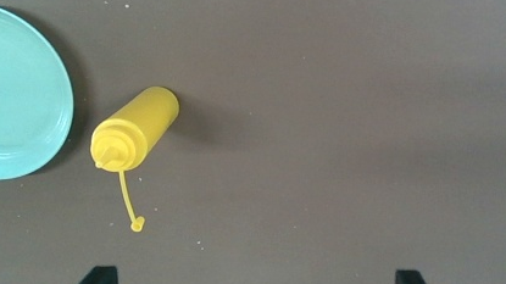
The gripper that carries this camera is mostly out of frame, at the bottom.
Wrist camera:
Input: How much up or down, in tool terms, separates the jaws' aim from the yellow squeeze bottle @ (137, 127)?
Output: 15 millimetres up
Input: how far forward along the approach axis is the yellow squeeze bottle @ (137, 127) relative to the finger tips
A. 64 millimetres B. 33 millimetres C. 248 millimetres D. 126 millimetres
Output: C
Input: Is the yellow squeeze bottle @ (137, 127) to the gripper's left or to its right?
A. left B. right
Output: A
